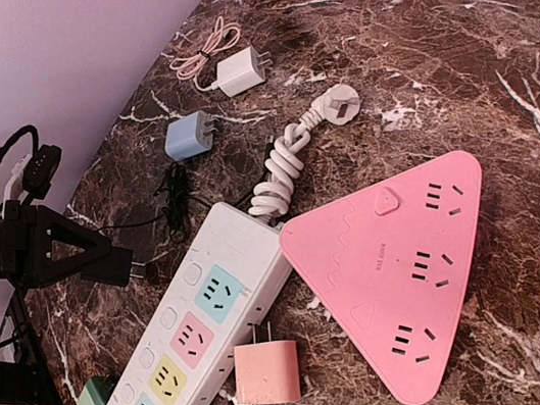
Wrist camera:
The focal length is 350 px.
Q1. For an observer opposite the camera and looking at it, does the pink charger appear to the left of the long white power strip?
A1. Yes

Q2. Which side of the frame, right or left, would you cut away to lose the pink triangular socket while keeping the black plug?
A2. Right

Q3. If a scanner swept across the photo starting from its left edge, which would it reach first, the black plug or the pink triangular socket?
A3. The black plug

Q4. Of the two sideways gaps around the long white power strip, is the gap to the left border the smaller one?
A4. Yes

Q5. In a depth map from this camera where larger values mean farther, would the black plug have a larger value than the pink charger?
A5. Yes

